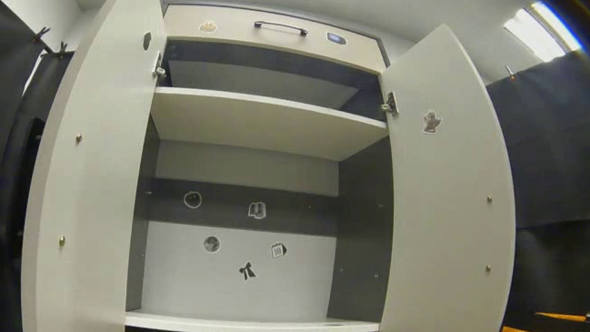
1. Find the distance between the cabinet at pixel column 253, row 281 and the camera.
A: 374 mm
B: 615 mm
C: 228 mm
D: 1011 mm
B: 615 mm
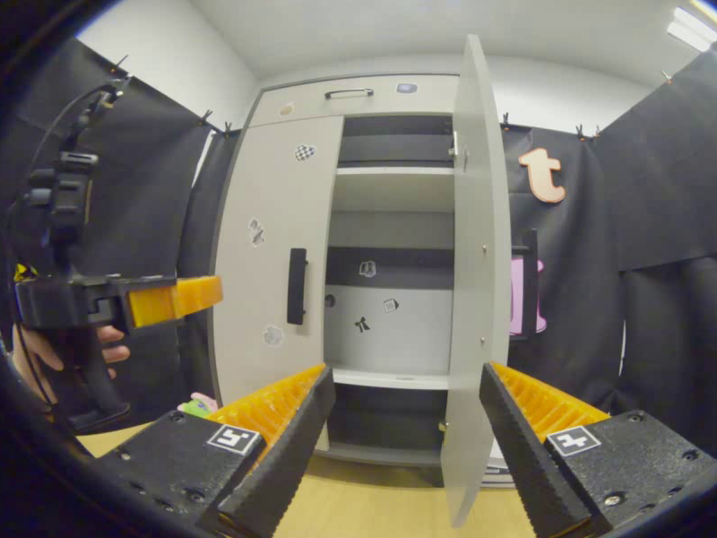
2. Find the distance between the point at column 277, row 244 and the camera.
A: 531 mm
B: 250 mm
A: 531 mm
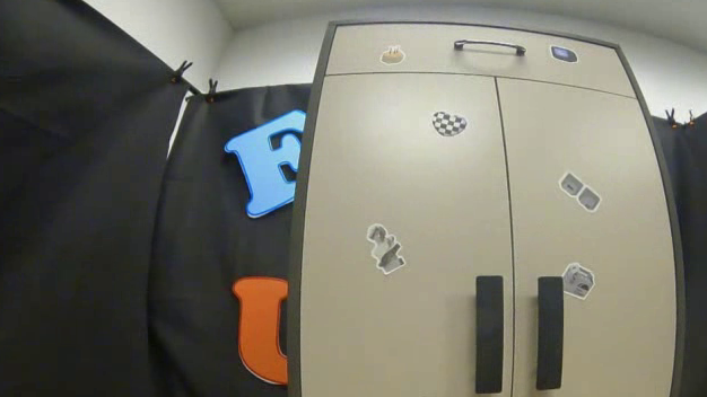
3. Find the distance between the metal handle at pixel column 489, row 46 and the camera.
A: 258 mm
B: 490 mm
B: 490 mm
